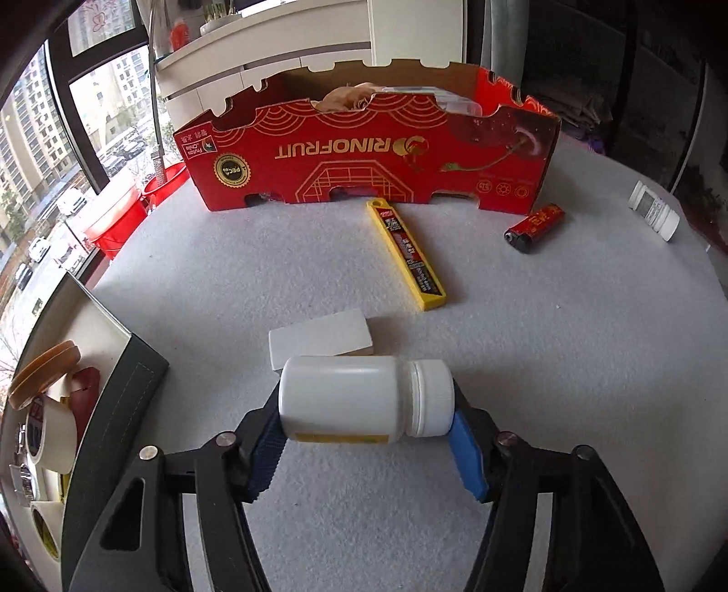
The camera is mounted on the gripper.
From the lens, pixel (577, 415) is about 11 cm away.
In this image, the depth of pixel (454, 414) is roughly 9 cm.
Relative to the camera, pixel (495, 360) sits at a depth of 13 cm.
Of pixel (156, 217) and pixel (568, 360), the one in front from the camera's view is pixel (568, 360).
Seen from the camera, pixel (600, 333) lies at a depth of 13 cm.
